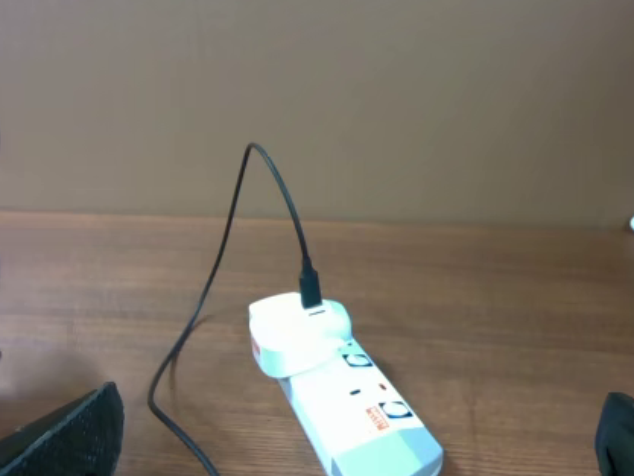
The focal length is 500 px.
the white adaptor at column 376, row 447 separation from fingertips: 21.1 cm
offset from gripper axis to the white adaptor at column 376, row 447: 0.9 cm to the right; 16.0 cm down
